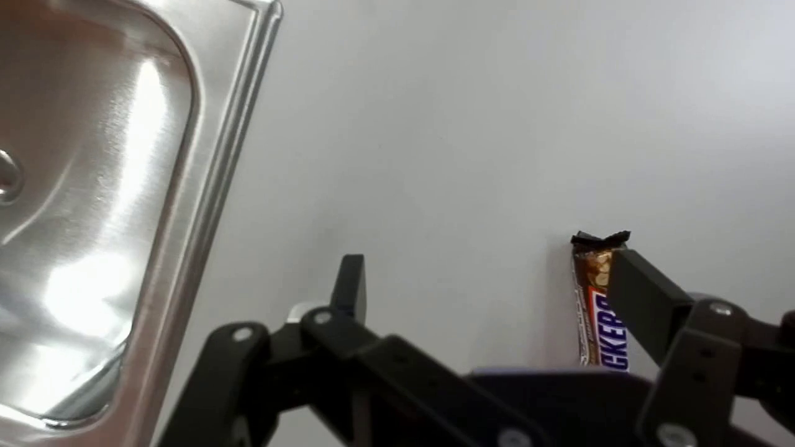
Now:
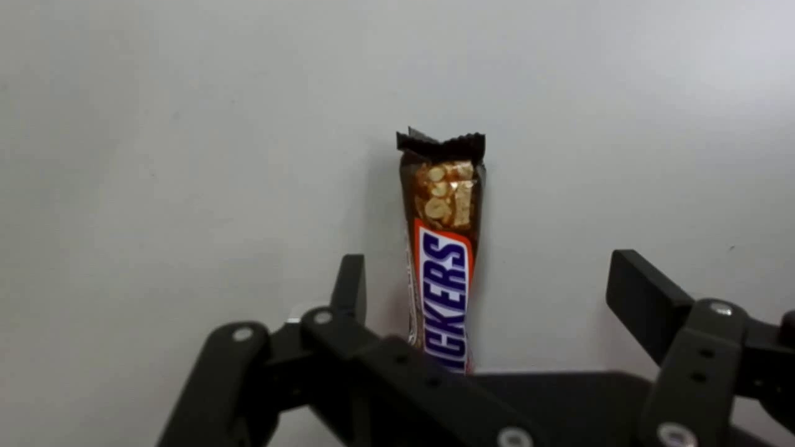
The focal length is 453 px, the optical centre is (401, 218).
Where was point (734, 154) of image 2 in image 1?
out of view
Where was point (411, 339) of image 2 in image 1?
[583, 359]
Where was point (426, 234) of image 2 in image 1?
[597, 295]
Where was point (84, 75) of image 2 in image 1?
[372, 220]
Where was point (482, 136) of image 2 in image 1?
[628, 233]
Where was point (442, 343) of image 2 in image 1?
[613, 361]
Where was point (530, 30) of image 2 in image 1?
[646, 155]
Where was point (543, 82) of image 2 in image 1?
[657, 186]
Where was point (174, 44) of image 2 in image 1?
[424, 195]
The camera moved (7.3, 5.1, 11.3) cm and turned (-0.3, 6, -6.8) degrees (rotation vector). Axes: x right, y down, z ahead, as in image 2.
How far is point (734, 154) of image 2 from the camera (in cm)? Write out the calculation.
Match in image 1: out of view, so can't triangulate
Estimated depth ≈ 19.3 cm
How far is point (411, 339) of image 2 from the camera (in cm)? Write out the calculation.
Match in image 1: (583, 359)
Lens distortion: small
With the camera's turn undone = (583, 359) rotated by (0.3, -6, 6.8) degrees = (513, 369)
Shift in x = 513 - 411 = 102 px
Pixels from centre = 513 - 401 = 112 px
Depth = (focal length × move right - pixels from centre × move ahead) / shift = (453 × 7.3 - 112 × 11.3) / 102 = (3306.9 - 1265.6) / 102 = 2041.3 / 102 = 20.0 cm
